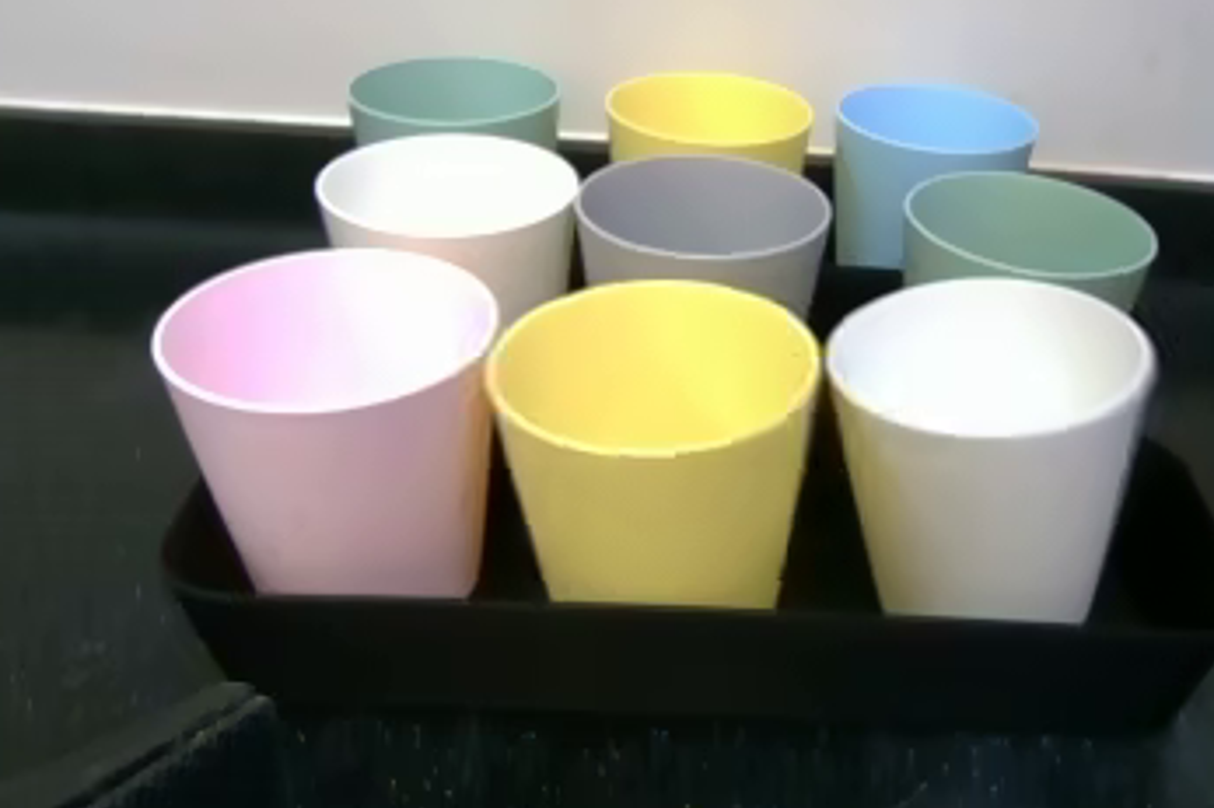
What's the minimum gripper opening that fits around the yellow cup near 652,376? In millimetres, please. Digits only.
69
